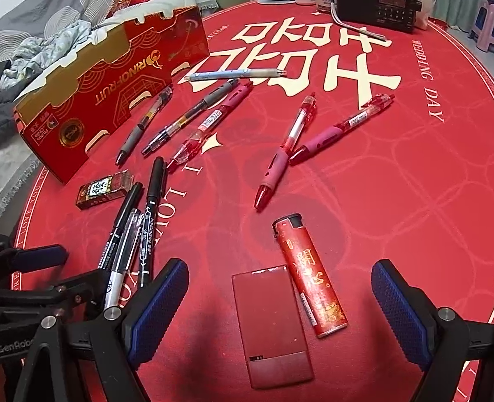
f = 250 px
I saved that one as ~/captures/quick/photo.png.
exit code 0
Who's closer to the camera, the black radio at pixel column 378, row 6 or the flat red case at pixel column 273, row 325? The flat red case is nearer.
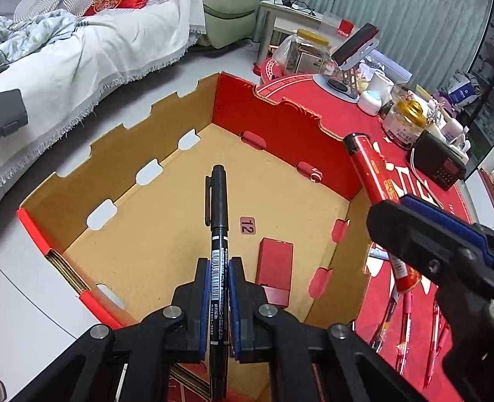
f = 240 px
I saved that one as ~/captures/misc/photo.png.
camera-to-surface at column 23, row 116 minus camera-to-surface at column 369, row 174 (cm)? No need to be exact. 27 centimeters farther.
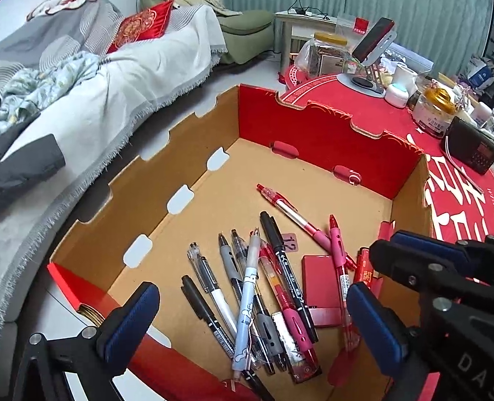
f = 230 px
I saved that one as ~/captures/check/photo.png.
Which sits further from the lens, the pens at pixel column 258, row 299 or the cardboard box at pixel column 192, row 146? The cardboard box is the farther one.
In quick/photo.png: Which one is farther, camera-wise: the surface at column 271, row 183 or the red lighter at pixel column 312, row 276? The more distant is the surface at column 271, row 183.
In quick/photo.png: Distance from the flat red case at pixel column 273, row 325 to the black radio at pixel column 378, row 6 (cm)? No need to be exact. Roughly 51 centimeters.
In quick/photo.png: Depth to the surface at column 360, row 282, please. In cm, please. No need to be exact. I'd estimate 14 centimeters.
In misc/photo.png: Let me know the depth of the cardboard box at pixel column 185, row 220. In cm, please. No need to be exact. It's 24 centimeters away.
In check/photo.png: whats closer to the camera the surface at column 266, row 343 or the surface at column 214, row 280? It looks like the surface at column 266, row 343 is nearer.
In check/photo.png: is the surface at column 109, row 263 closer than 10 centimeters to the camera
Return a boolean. false
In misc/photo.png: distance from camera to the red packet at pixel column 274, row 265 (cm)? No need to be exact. I'd estimate 22 centimeters.
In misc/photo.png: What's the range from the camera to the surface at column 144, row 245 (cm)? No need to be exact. It's roughly 22 centimeters from the lens.
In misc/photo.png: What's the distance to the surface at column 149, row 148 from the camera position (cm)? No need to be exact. It's roughly 25 centimeters from the lens.
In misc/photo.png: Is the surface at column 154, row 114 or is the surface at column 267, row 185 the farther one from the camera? The surface at column 267, row 185, I'd say.
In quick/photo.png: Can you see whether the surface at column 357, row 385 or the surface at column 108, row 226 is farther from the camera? My answer is the surface at column 108, row 226.
